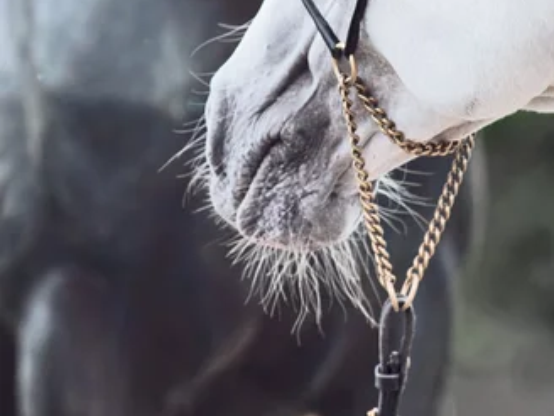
the spot at (x=279, y=120) range from camera ... 1.8 m
estimated depth of the gold chain at (x=369, y=186) ... 1.8 m
point-to-point distance the spot at (x=279, y=120)–the gold chain at (x=369, y=186) ... 0.1 m
